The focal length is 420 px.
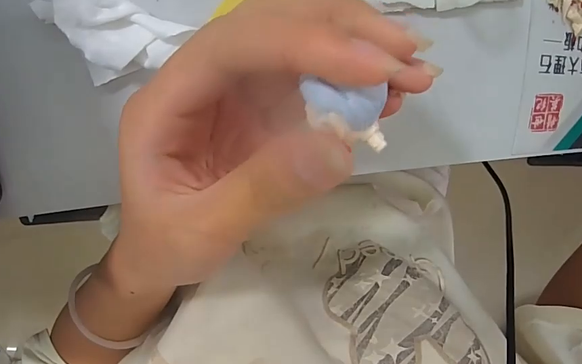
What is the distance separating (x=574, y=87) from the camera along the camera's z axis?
18.8cm

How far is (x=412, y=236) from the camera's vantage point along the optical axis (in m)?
0.307

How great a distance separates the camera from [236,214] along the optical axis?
0.115 m

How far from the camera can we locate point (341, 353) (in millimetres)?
207

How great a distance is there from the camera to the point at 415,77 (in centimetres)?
10.9

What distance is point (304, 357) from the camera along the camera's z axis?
0.200m

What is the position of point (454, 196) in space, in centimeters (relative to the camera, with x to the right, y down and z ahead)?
(58.7, 4.8, 141.4)

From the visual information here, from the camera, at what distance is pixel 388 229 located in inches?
12.05

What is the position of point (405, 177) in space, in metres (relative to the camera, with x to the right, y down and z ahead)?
(0.096, -0.005, 0.342)

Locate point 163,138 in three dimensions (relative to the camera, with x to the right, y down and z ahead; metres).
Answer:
(-0.036, -0.012, 0.113)

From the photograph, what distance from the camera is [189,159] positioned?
0.126m

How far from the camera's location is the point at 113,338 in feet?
0.714
